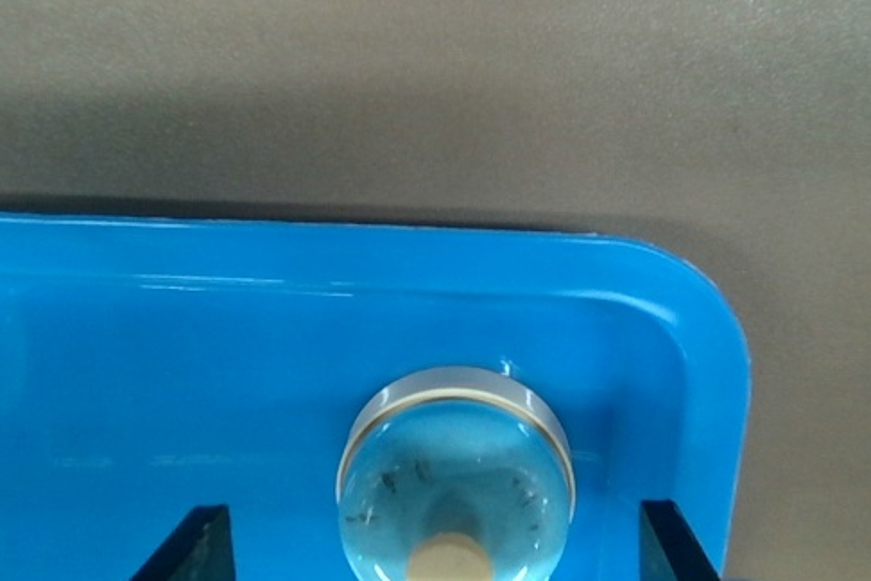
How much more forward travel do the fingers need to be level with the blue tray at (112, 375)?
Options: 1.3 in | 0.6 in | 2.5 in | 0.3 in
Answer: 1.3 in
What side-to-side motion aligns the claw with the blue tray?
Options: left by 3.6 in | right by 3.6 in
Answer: left by 3.6 in
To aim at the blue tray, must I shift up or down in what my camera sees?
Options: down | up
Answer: up
